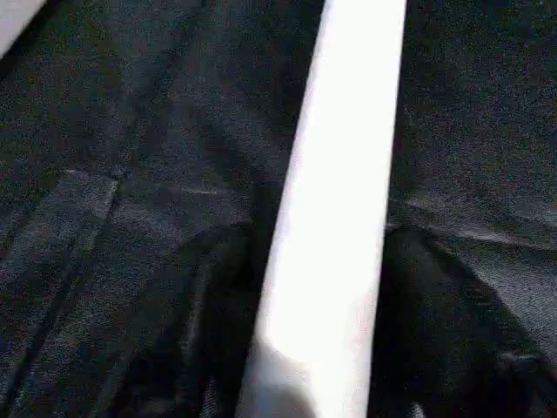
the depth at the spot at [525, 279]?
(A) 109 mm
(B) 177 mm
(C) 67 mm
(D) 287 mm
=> A
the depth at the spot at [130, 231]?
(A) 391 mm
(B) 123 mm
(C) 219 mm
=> B
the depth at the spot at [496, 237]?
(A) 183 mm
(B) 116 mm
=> B
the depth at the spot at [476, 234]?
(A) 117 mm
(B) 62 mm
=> A
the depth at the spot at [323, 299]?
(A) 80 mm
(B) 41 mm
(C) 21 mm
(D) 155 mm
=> A
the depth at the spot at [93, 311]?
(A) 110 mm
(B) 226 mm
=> A
